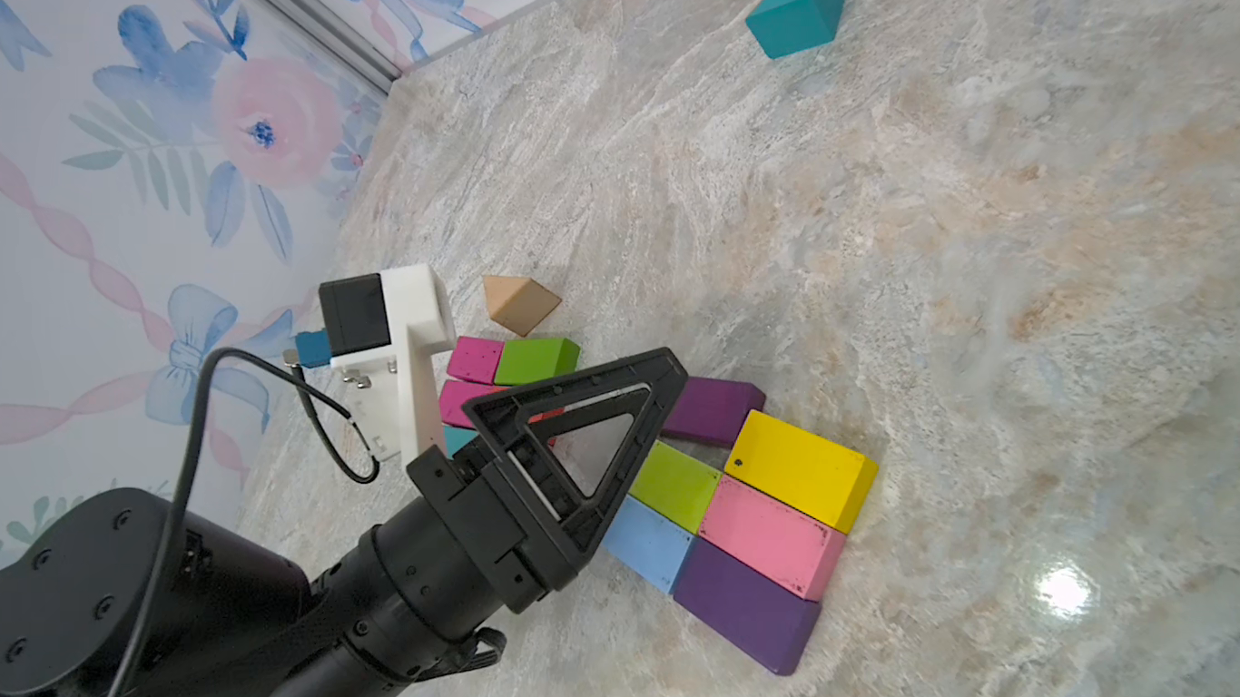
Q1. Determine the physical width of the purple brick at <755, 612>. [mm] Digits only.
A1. 28

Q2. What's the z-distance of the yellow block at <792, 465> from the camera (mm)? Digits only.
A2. 262

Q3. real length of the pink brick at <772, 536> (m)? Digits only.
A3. 0.063

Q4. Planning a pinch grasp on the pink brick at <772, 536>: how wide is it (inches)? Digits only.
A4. 1.1

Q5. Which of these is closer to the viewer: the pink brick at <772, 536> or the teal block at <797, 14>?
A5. pink brick

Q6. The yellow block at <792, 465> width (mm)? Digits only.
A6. 30

